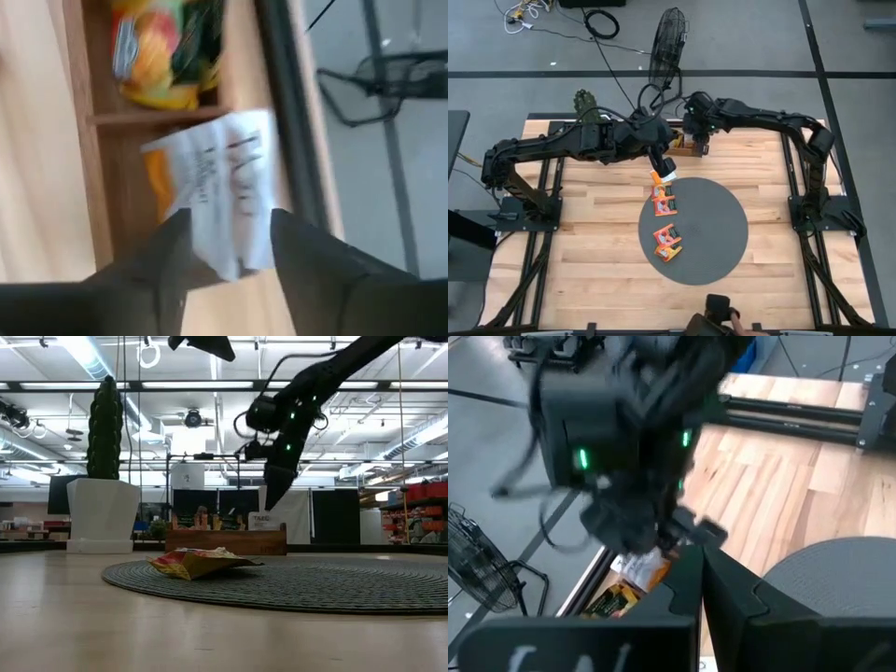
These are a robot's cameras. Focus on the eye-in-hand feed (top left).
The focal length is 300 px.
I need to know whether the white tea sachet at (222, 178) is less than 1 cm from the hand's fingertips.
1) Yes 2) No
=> 2
